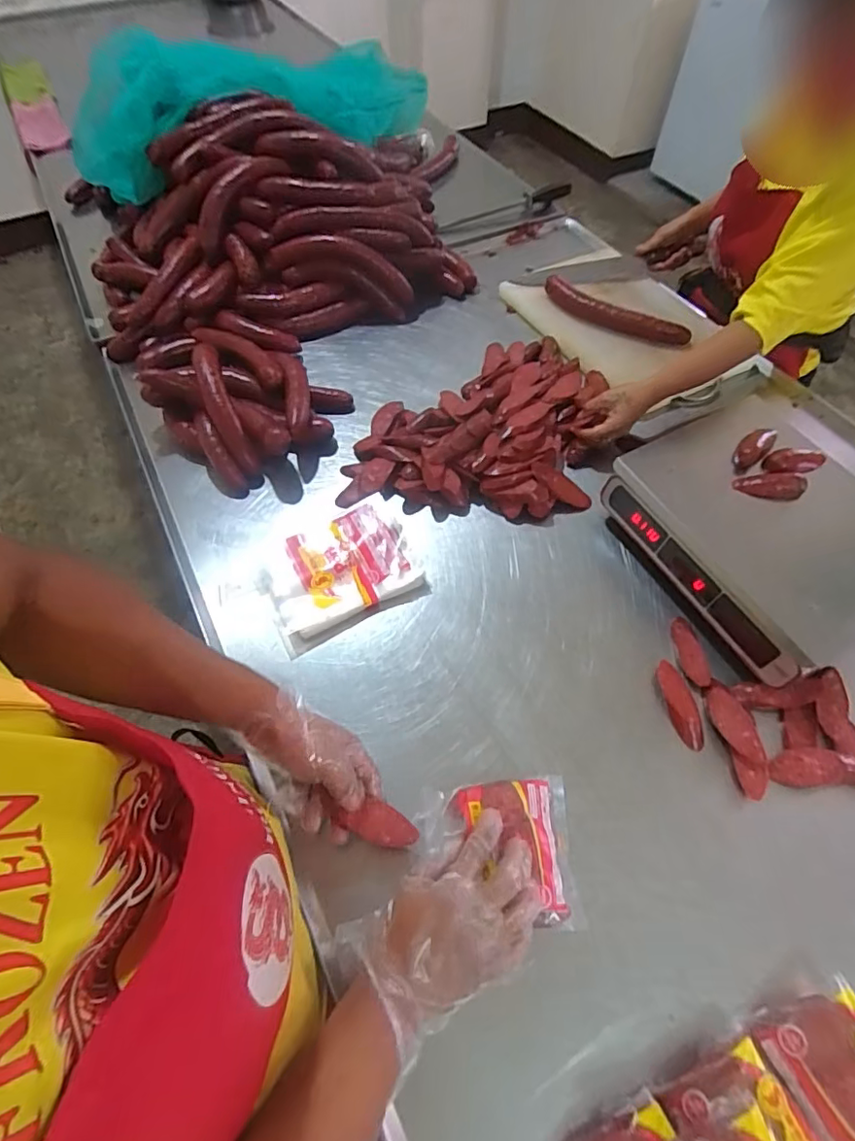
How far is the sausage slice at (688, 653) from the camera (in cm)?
72.2
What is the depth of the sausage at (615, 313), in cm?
107.3
